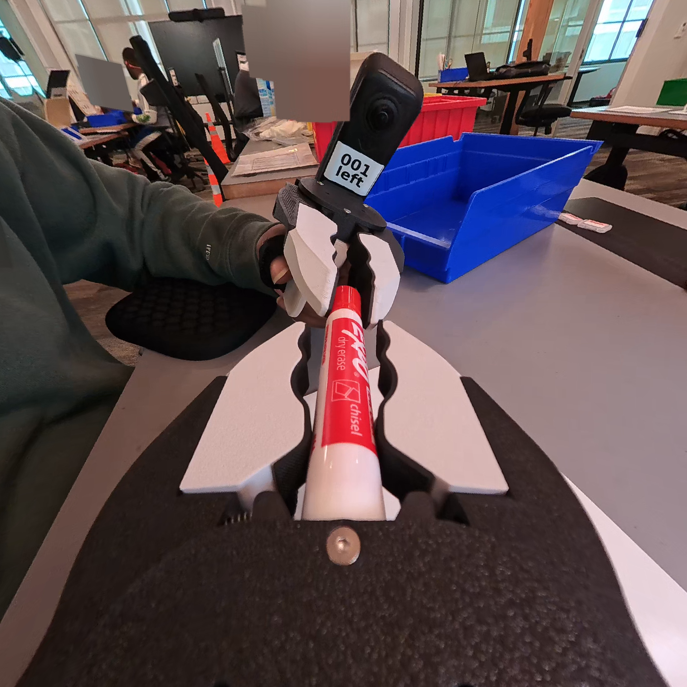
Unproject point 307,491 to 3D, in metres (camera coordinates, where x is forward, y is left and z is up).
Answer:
(0.063, 0.008, -0.033)

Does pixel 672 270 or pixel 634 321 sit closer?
pixel 634 321

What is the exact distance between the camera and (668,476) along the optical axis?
169mm

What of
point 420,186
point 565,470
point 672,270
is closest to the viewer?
point 565,470

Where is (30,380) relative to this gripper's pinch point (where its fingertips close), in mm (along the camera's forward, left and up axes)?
(56, 217, -34)

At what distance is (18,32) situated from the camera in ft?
12.763

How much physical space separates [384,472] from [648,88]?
5.837 metres

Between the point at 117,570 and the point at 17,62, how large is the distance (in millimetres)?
6877

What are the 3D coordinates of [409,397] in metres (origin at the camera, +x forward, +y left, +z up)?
(0.085, -0.020, -0.016)

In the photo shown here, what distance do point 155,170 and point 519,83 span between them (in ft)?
13.499

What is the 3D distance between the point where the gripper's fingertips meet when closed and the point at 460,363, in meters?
0.145

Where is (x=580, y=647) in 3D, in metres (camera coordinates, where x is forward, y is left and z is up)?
(0.039, -0.032, -0.041)

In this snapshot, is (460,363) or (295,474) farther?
(460,363)

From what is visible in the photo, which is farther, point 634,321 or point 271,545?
point 634,321

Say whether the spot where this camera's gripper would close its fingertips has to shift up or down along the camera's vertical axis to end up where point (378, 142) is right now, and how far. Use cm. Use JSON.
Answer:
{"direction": "up", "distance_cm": 13.5}

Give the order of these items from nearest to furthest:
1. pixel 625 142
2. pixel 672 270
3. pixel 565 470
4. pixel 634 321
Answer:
1. pixel 565 470
2. pixel 634 321
3. pixel 672 270
4. pixel 625 142

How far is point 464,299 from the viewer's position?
0.316 m

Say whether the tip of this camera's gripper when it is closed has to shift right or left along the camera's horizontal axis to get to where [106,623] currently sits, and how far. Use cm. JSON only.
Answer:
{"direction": "left", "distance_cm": 3.3}

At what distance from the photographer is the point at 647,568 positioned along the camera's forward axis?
0.139 m

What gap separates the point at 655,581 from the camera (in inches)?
5.32

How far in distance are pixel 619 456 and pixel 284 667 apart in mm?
231

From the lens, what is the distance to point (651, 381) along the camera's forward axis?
0.219 m

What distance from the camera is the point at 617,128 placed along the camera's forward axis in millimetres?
1612

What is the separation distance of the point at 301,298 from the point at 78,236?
28.0cm

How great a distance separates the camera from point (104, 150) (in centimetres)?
319.7

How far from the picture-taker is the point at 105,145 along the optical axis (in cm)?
325.3

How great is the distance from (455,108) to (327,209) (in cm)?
72.0
